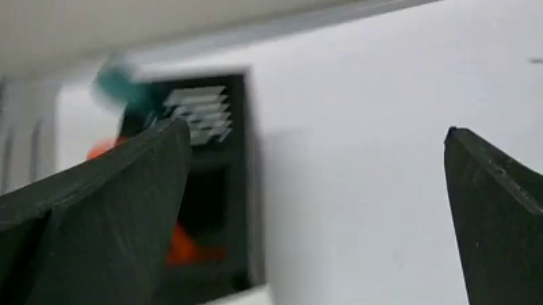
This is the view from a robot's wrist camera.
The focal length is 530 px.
Q: In order to align with the black caddy at 211,180, should the arm translate left or right?
A: left
Q: Estimate how much forward motion is left before the fingertips draw level with the black caddy at 211,180. Give it in centimetres.
A: 12.4cm
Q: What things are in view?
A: Black tray-like container, orange-red item, teal item, white stripes, white surface, gripper fingers
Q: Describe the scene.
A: A blurry view looks down on a mostly bare white surface between two dark gripper fingers. On the left is a black tray-like container with orange-red, teal and white-striped items in or around it.
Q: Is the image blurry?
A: Yes, much of the image is blurry.
